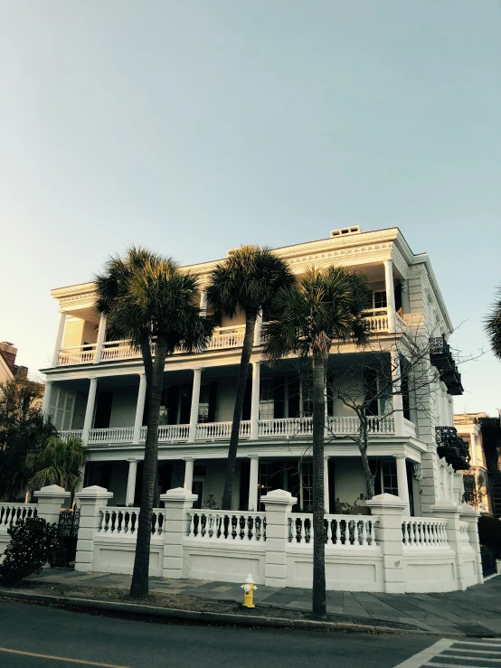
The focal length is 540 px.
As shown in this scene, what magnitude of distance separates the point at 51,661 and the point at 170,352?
980 centimetres

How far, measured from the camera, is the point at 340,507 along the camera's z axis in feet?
69.7

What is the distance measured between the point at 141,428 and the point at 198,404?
9.61ft

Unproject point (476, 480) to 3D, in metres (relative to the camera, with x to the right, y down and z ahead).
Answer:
(19.42, 12.61, 46.34)

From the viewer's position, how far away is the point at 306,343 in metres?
13.0

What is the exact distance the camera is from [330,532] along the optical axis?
13.4 meters

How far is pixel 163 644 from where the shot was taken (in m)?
7.78

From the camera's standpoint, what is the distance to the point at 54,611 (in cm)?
1030

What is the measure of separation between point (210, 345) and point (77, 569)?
12.2 metres

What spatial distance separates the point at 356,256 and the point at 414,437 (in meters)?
7.89

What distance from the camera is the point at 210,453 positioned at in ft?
78.2

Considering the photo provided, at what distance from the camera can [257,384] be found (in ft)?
76.2

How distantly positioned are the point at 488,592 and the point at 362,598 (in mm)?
5142

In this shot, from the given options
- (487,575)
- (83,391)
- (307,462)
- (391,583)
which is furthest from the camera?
(83,391)

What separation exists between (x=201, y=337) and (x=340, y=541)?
6.56 m

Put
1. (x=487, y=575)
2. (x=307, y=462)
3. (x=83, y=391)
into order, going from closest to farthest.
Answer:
(x=487, y=575) → (x=307, y=462) → (x=83, y=391)

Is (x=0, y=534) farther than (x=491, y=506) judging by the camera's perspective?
No

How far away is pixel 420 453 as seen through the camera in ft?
76.5

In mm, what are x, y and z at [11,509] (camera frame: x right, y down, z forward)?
(-7594, 5570, 17094)

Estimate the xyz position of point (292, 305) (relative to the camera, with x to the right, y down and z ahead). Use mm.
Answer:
(984, -677, 12602)

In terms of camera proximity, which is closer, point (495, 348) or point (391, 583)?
point (391, 583)

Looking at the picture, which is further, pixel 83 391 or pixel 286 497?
pixel 83 391

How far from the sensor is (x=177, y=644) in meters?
7.84
